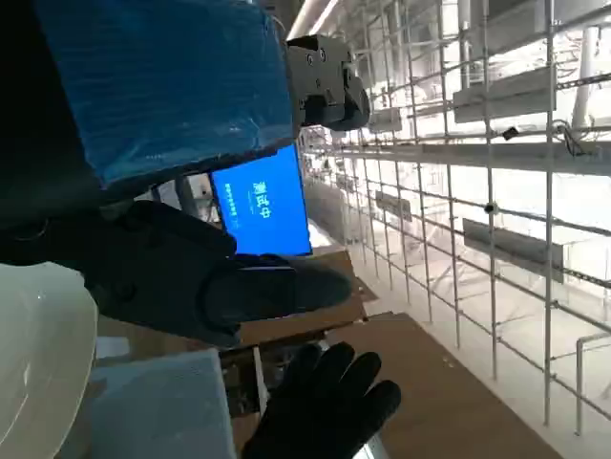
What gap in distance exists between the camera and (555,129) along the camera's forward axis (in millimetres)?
2763

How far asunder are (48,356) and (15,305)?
0.208 feet

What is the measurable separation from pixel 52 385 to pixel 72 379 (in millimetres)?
17

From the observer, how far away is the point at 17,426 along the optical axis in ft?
1.077

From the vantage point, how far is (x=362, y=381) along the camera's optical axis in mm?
303

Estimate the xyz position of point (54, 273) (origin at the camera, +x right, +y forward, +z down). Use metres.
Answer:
(-0.285, 0.423, 0.047)

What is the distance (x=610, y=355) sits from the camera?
2961 millimetres

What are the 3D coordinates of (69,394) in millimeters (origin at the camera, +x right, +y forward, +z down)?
(-234, 369, 162)

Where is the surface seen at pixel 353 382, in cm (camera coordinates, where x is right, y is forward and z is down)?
(4.0, 30.2, 12.1)

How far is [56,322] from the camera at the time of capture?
41.9 centimetres

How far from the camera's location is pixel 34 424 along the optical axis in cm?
33.3

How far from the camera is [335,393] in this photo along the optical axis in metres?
0.297

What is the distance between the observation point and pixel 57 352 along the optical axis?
401 millimetres

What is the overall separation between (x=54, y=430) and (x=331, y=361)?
0.257m

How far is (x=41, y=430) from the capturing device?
328mm
